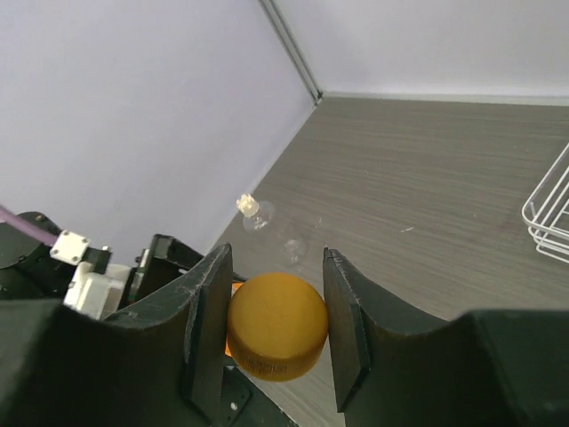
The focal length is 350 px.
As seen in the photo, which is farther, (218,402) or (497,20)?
(497,20)

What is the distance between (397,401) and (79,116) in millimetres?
772

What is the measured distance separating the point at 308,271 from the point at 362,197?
19.2 cm

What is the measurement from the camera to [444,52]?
2.336 ft

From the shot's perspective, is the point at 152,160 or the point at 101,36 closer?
the point at 101,36

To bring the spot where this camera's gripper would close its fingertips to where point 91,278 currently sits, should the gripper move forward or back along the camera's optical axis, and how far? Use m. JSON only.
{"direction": "forward", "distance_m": 0.079}

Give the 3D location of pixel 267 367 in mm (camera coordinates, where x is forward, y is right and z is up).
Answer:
(115, -6, -51)

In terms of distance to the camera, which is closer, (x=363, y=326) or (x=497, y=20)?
(x=363, y=326)

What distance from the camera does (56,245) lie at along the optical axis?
9.11 inches

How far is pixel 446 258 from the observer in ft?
1.857

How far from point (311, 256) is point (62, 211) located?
0.509 m

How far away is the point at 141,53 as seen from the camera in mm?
713

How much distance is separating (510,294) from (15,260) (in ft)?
1.899

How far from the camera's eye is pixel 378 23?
0.749m

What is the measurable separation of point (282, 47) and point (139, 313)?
3.240 feet

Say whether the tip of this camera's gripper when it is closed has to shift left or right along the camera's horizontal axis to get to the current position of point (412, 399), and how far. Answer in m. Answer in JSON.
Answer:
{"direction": "right", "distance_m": 0.021}

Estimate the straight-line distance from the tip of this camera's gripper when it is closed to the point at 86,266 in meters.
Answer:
0.159

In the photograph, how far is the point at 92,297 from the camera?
0.742ft

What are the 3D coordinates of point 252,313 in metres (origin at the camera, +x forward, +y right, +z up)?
(0.121, -0.011, -0.035)

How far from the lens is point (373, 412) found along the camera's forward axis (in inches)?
2.69

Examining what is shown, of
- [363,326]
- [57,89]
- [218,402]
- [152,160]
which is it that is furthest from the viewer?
[152,160]

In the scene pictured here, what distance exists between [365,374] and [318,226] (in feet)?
2.235

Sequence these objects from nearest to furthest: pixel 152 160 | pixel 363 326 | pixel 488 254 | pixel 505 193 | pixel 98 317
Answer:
pixel 363 326 < pixel 98 317 < pixel 488 254 < pixel 505 193 < pixel 152 160

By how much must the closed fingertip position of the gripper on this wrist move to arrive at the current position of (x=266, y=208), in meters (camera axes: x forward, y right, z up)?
(0.479, -0.032, 0.026)

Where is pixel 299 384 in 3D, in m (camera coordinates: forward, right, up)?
(0.565, 0.022, -0.280)

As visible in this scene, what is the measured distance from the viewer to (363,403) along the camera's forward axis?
70 mm

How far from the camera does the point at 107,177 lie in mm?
734
